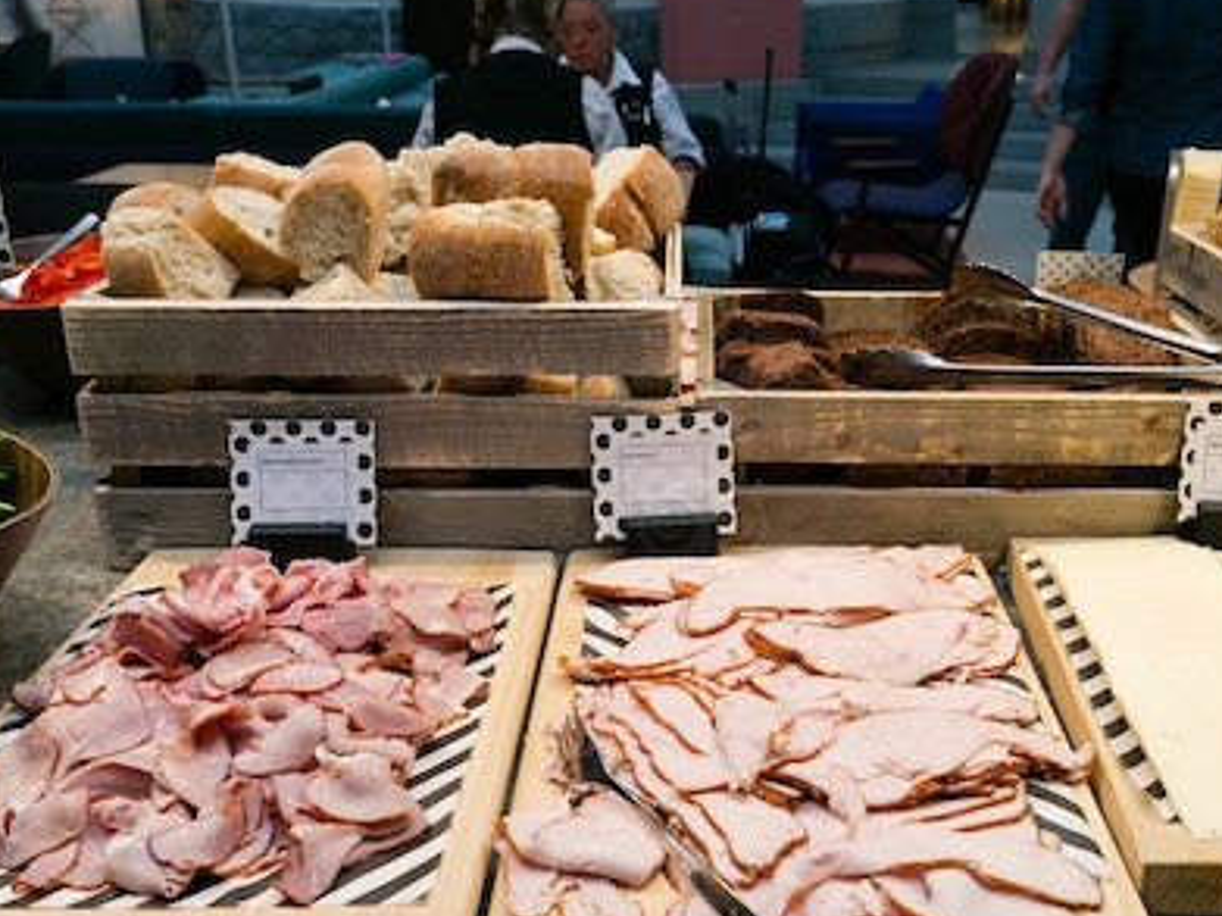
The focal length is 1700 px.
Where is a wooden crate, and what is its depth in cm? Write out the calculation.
Position in the image: (354, 379)
Edges: (79, 417), (679, 386)
Size in pixels = sqrt((679 - 79)^2 + (417 - 386)^2) = 601 px
True size: about 40.0 cm
Depth = focal length * true size / size in pixels = 1700 * 40.0 / 601 = 113.1 cm
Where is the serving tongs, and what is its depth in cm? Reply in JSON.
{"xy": [1045, 373], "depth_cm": 116.2}
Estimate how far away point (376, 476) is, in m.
1.17
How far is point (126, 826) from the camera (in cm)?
88.8
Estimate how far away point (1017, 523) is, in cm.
117.4
